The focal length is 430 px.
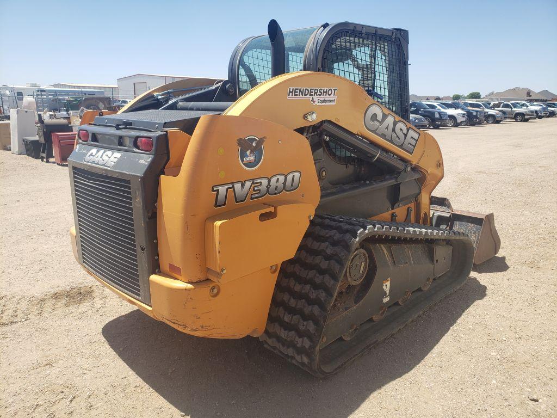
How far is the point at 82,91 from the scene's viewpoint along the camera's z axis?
4009cm

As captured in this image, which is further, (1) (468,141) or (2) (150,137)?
(1) (468,141)

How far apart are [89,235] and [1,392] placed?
1.19 metres

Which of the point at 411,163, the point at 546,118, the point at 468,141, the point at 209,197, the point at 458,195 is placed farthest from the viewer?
the point at 546,118

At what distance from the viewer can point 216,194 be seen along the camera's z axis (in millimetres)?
2453

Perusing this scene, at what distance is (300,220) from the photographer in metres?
2.83

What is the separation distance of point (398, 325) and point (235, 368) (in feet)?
4.64

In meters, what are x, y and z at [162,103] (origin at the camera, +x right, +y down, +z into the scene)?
(-1.12, -1.03, 4.17)

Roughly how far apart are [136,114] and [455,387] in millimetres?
3135

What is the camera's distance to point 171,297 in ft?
8.13

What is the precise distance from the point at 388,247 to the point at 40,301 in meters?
3.34

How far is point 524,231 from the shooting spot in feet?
21.3

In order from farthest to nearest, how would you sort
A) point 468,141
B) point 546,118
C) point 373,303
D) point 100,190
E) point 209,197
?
point 546,118, point 468,141, point 373,303, point 100,190, point 209,197

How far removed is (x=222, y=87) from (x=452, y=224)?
326 centimetres

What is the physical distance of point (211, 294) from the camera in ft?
8.23

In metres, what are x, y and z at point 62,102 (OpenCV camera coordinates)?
(-16.96, -8.36, 33.84)

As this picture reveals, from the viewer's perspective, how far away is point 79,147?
316cm

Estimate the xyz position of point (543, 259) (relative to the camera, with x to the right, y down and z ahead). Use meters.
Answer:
(3.32, 0.63, 5.40)

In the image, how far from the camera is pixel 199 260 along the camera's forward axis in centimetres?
245

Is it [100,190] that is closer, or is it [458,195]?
[100,190]

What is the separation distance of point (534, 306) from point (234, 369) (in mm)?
3031

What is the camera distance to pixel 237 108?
2.72m
